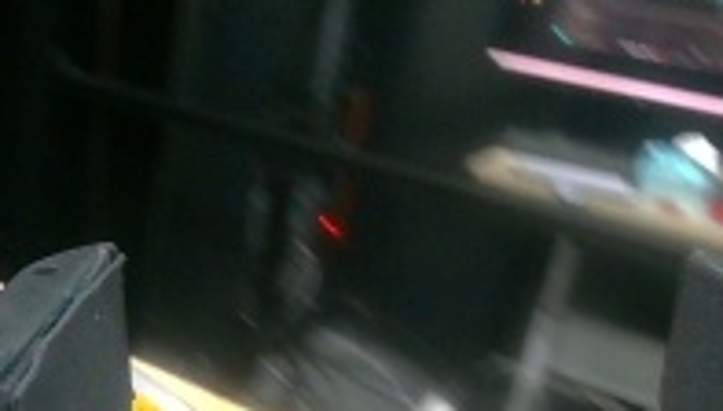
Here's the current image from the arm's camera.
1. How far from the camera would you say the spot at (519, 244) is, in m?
About 1.829 meters
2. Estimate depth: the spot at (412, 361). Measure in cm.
About 212.8 centimeters
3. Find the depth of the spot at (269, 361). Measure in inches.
About 81.1 inches
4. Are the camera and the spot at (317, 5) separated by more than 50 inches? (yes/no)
Yes
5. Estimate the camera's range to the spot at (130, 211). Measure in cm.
About 164.8 centimeters
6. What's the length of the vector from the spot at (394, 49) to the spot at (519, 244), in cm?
About 67.3 centimeters
